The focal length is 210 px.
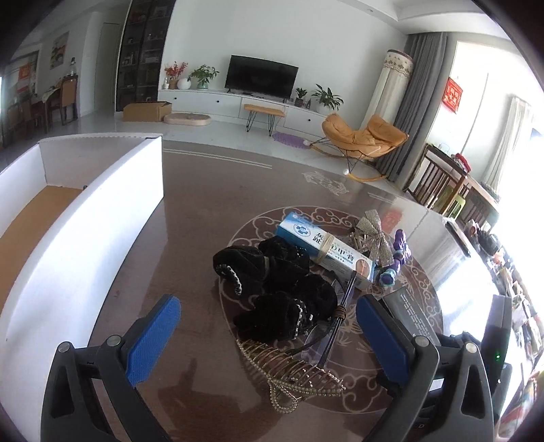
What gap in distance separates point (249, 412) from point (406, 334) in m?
0.14

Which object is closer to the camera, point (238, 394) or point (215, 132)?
point (238, 394)

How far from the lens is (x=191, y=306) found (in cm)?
18.3

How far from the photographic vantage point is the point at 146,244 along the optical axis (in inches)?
8.67

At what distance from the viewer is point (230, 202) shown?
0.32 metres

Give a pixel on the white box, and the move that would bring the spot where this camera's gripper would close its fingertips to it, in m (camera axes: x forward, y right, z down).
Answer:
(102, 218), offset (0.012, -0.145, -0.051)

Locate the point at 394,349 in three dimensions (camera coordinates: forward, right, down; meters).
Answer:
(0.063, 0.051, 0.045)

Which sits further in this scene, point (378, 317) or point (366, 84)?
point (366, 84)

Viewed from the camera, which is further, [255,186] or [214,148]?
[214,148]

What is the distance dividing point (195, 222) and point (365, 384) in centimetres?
27.7

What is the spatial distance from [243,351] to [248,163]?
1.218 ft

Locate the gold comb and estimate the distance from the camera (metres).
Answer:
(289, 371), 0.128 metres

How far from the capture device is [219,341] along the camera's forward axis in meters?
0.17

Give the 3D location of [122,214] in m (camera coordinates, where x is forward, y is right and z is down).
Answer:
(0.180, -0.151, -0.022)

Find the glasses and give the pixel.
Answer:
(326, 326)

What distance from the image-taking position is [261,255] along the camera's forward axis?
20.1 centimetres

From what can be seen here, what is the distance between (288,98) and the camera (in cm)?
230.4

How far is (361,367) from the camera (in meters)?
0.17

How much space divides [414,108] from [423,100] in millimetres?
177

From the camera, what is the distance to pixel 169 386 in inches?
4.85

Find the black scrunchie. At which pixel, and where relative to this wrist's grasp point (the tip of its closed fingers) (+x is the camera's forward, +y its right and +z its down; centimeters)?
(272,282), offset (6.0, 0.5, 0.8)
